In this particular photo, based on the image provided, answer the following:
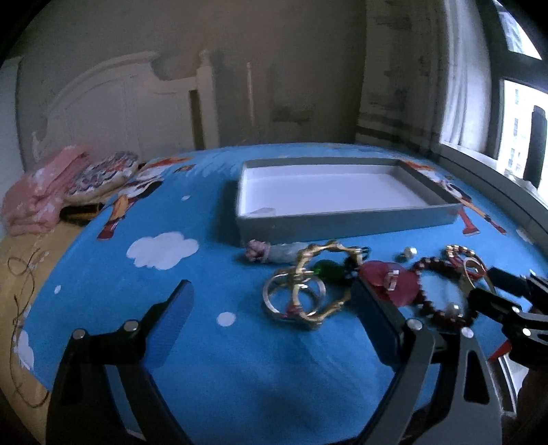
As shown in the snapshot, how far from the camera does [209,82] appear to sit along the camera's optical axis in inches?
29.83

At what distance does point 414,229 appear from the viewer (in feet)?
0.700

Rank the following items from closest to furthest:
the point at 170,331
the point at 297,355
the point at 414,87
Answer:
the point at 170,331, the point at 297,355, the point at 414,87

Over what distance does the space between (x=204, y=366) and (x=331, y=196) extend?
0.246 metres

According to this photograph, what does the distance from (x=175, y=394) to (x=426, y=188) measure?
398 millimetres

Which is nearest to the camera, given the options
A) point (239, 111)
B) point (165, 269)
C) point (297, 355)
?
point (297, 355)

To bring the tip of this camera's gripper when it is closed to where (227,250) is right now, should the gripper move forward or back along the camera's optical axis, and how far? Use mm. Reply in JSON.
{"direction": "forward", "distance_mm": 68}

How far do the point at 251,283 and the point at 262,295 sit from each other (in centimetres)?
1.5

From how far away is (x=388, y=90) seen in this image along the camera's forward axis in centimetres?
59.0

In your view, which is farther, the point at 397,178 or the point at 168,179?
the point at 168,179

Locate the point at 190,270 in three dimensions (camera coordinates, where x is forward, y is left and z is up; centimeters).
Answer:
(17.6, 7.4, -4.0)

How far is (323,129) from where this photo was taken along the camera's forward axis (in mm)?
965

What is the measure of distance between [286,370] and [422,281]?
139mm

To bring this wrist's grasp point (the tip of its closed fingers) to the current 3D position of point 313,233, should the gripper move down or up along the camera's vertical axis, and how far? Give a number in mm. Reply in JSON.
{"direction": "up", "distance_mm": 27}

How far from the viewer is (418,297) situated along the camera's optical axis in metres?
0.130

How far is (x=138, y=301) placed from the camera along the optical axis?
0.473 feet

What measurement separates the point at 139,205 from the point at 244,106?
0.795 meters

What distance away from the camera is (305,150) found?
0.494 metres

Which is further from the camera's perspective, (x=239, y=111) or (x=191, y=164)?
(x=239, y=111)

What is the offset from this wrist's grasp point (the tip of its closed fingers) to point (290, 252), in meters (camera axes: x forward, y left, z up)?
(0.046, -0.015, 0.012)

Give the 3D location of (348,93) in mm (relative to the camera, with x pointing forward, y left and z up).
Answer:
(858, -372, 659)

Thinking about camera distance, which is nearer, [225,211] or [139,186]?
[225,211]

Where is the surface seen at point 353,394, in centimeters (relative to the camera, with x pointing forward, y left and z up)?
(8.7, -4.6, -9.8)

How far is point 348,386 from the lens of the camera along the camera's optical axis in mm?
92

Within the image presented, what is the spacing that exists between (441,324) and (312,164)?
0.967 feet

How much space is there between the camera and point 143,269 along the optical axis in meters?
0.175

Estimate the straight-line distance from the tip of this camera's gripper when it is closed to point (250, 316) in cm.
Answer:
3.4
